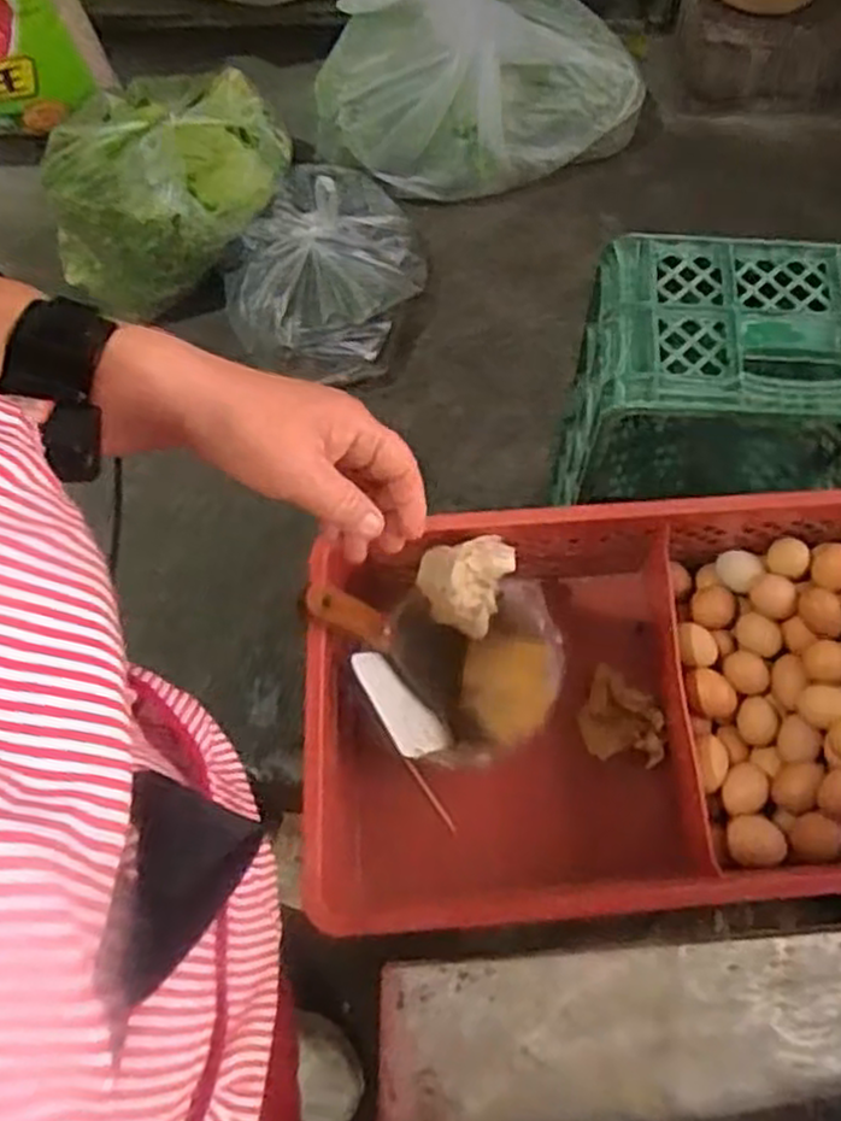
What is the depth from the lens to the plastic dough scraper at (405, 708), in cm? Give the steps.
Edge pixels: (352, 653), (437, 757)
Actual span across the line of sight: about 11.6 cm
Apparent span = sqrt((437 - 352)^2 + (757 - 653)^2) = 134 px
Focal length: about 870 px
Depth = focal length * actual span / apparent span = 870 * 11.6 / 134 = 75.3 cm
